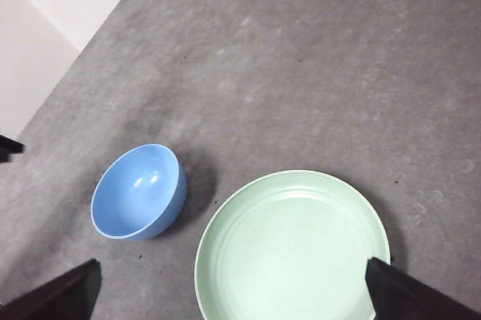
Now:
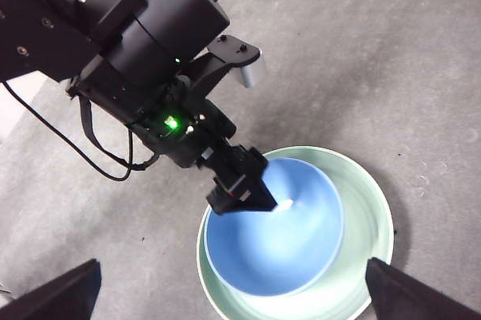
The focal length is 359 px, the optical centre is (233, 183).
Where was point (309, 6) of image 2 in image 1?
[311, 35]
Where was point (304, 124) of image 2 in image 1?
[304, 149]
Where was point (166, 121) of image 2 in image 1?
moved
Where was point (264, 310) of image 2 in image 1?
out of view
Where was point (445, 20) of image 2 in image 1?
[442, 53]
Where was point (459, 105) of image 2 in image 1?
[455, 136]
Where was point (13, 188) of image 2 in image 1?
[11, 201]
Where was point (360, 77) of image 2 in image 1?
[360, 105]
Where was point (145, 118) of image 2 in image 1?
moved
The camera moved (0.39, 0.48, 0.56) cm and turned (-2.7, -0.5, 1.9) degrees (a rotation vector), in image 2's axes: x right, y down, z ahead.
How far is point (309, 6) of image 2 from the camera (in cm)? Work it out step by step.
Same point in image 1: (311, 35)
Lens distortion: small
Without the rotation = (311, 35) rotated by (2.7, 0.5, -1.9) degrees = (311, 12)
Parallax in y = 12 - 6 = 6 px, too small to triangulate
Depth by eye ~ 51.7 cm
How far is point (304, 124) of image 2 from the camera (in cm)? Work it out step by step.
Same point in image 1: (304, 149)
Lens distortion: small
Without the rotation = (304, 149) rotated by (2.7, 0.5, -1.9) degrees = (306, 129)
Parallax in y = 129 - 124 = 5 px, too small to triangulate
Depth by eye ~ 43.1 cm
